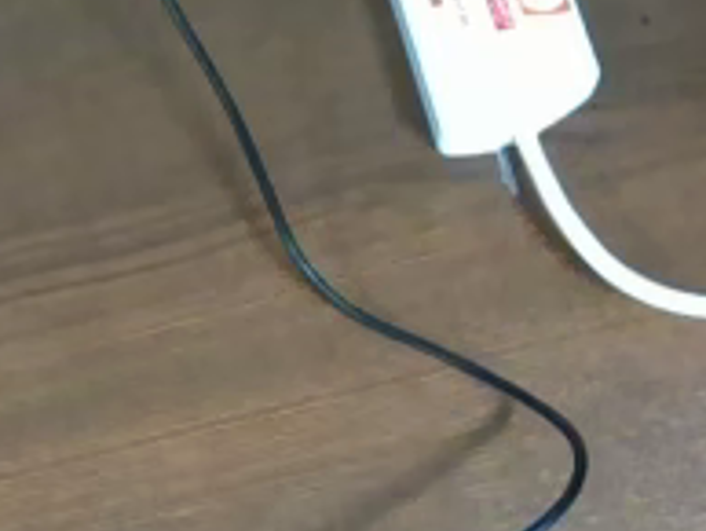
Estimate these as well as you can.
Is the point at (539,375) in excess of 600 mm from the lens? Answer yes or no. No
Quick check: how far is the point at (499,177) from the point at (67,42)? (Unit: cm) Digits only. 19.8
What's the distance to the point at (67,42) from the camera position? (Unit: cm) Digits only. 53.7
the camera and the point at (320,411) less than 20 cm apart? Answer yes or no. No
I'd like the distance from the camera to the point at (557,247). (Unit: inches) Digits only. 20.0
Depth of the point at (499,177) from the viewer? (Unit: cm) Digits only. 51.5
